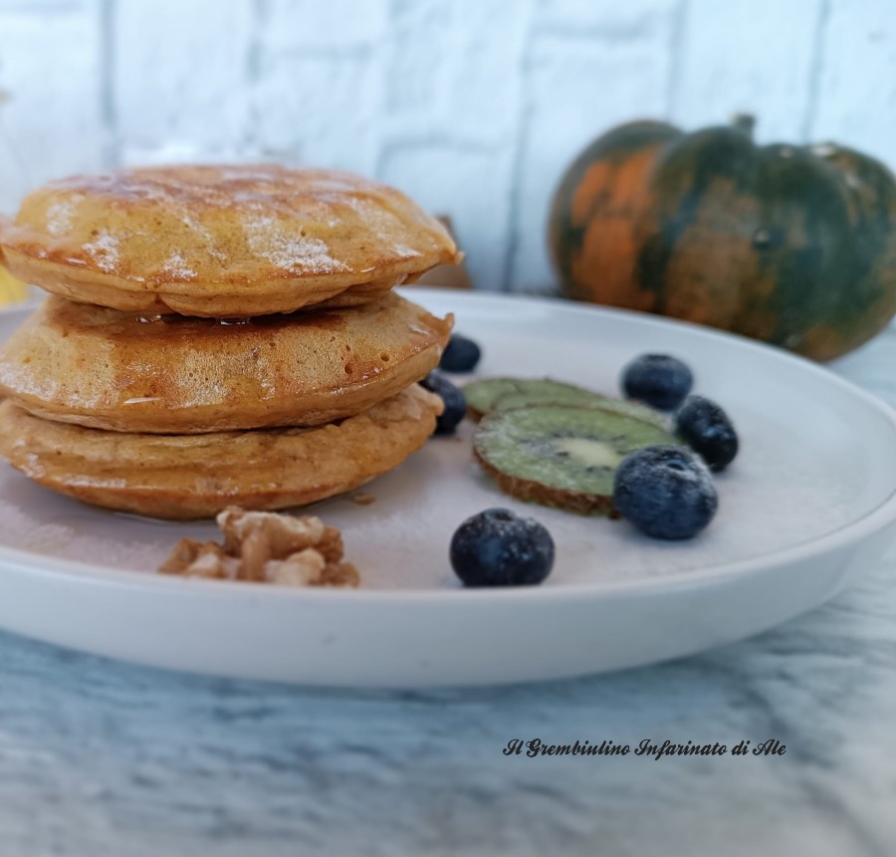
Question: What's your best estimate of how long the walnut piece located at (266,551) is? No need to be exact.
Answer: About 3 centimeters

